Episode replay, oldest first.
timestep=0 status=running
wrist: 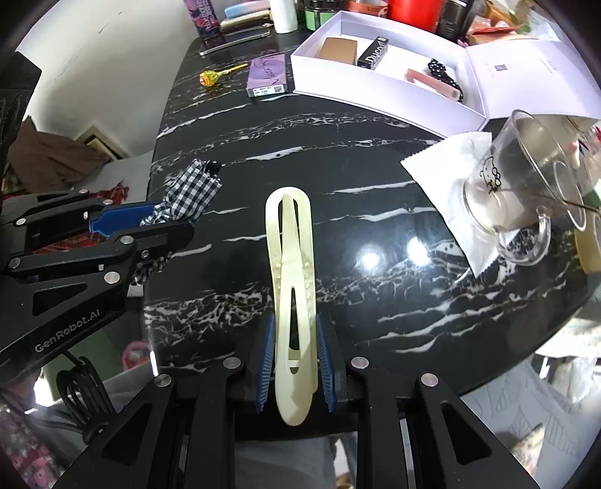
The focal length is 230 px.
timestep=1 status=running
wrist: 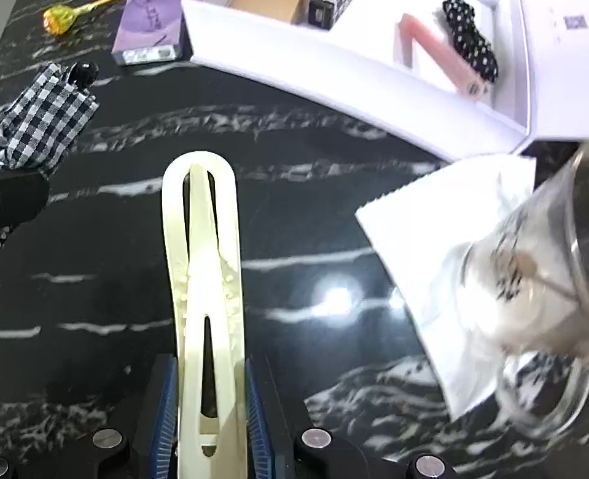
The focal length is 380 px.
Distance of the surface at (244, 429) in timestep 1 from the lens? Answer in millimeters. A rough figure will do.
roughly 102 millimetres
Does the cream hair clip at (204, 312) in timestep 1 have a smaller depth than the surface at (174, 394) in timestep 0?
no
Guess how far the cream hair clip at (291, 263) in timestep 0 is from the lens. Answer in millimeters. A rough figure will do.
roughly 110 millimetres
